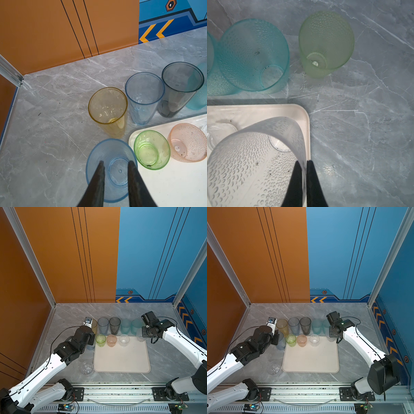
**Question:** Before grasping the short blue tumbler at (117, 174), what lateral and vertical alignment move is needed, in millimetres?
**Answer:** 4 right, 202 down

**Question:** Along the approach axis, how far is the short blue tumbler at (117, 174) ahead of the jaws, in millimetres? Just the number.
**Answer:** 125

